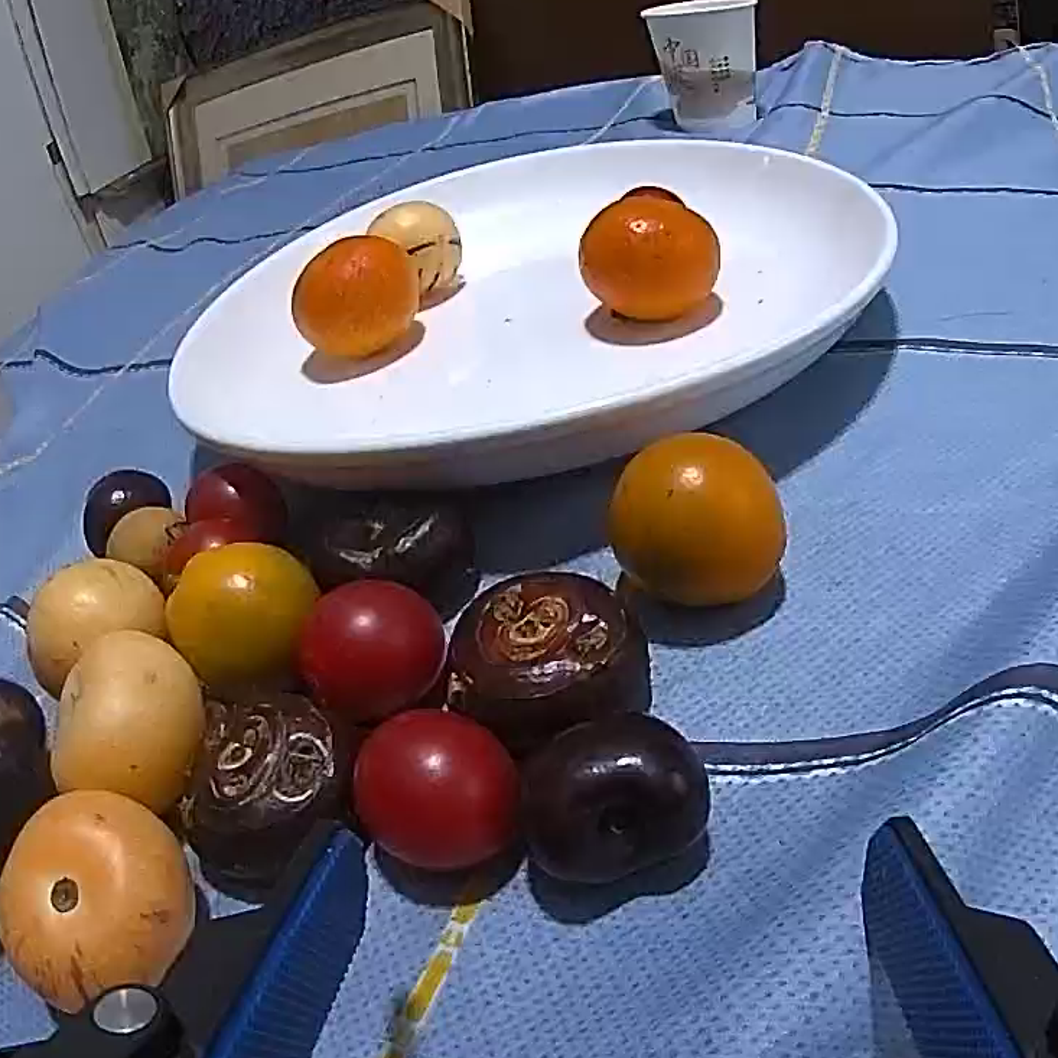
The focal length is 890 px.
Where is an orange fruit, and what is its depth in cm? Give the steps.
Position in the image: (697, 530)
Opposite edges: (608, 519), (784, 519)
Apparent span = 784 - 608 = 176 px
Real span: about 3.8 cm
Distance from the camera = focal length * real span / apparent span = 890 * 3.8 / 176 = 19.2 cm
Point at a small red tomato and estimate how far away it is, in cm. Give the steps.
Position in the image: (433, 784)
Opposite edges: (435, 710), (435, 869)
Apparent span = 869 - 710 = 159 px
Real span: about 2.8 cm
Distance from the camera = focal length * real span / apparent span = 890 * 2.8 / 159 = 15.7 cm
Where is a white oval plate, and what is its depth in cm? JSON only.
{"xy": [513, 380], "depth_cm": 27.9}
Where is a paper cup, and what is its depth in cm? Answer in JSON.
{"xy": [705, 42], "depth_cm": 46.1}
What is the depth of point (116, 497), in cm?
24.9
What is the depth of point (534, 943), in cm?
14.7
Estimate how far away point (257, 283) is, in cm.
33.3
